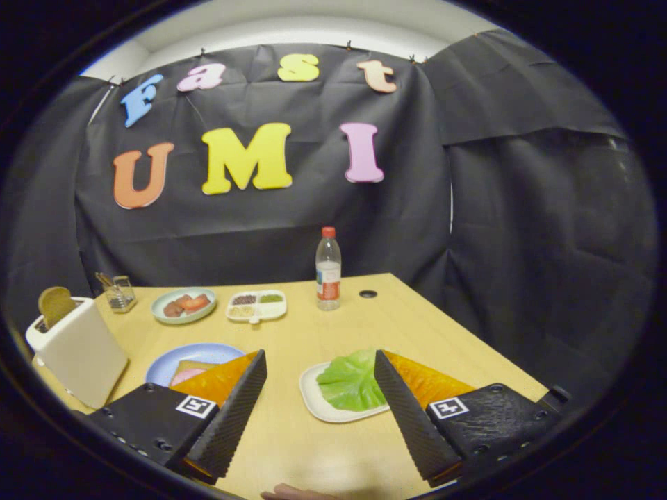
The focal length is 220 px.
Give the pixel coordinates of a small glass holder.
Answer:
(119, 293)

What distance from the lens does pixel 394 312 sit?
526 millimetres

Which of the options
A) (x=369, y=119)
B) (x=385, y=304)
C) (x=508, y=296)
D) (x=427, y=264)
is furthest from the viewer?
(x=427, y=264)

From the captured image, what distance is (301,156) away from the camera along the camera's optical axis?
811 millimetres

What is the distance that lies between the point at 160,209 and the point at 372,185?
894 mm

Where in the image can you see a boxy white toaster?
(80, 351)

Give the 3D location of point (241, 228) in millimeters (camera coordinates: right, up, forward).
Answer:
(-352, 98, 806)

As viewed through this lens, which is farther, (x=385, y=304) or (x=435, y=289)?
(x=435, y=289)

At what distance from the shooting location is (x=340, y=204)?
876 mm

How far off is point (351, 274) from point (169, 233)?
2.605ft

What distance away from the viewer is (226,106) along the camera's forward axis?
26.53 inches

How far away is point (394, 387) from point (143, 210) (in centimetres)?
104.8

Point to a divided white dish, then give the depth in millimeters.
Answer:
(256, 305), 551 millimeters

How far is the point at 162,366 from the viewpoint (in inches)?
10.17

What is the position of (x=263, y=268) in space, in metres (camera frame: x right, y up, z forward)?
(-0.275, -0.082, 0.850)

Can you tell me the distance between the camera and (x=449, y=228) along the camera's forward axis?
92.1 centimetres

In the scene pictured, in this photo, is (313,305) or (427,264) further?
(427,264)

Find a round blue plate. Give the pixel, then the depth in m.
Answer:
(194, 355), 0.318 m

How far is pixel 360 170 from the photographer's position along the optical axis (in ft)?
2.80

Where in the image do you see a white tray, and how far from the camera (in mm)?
[315, 399], 250 mm

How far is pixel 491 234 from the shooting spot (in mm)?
709

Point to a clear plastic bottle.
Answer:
[328, 271]

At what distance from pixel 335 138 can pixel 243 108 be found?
1.419 ft
